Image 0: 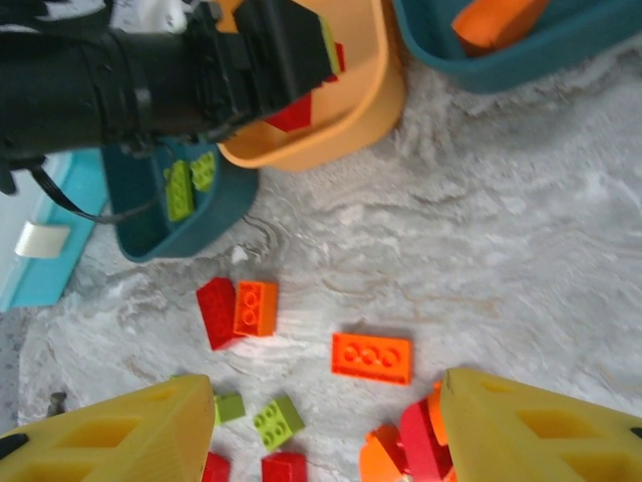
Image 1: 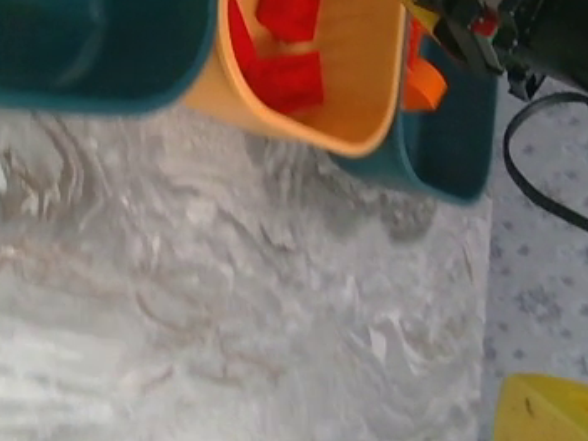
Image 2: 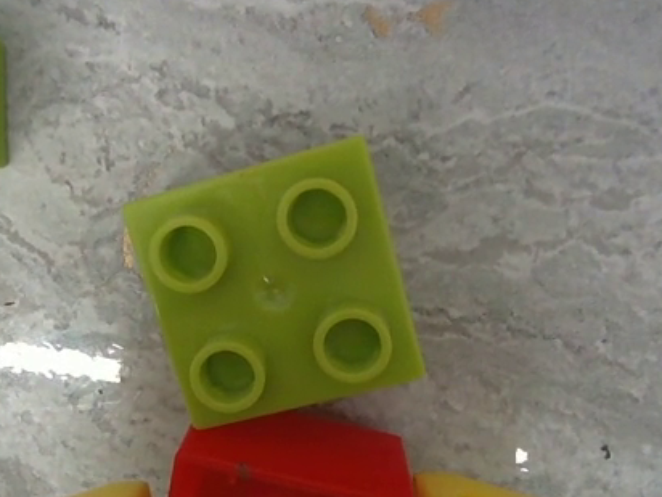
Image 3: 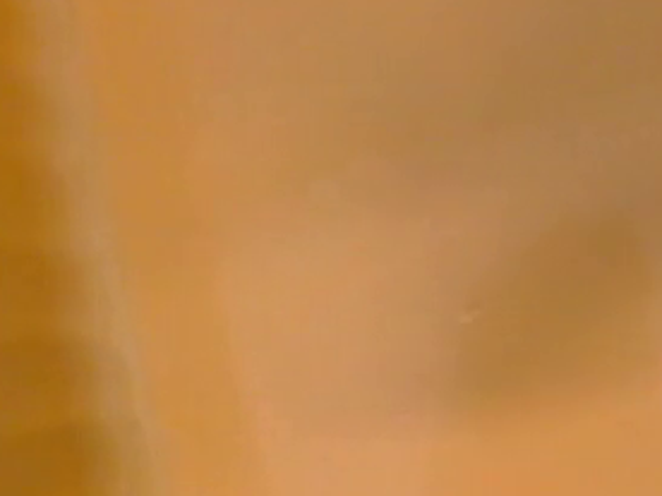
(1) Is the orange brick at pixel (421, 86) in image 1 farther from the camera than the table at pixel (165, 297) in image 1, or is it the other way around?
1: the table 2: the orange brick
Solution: 2
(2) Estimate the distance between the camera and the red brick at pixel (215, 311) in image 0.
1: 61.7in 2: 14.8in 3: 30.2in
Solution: 2
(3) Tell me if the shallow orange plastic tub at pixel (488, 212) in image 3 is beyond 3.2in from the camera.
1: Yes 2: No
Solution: 1
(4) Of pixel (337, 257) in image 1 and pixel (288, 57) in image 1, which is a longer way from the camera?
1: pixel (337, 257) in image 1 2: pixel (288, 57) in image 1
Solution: 1
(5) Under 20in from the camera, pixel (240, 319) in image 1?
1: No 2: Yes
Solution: 2
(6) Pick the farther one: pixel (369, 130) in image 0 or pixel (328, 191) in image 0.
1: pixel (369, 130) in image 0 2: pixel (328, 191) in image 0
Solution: 2
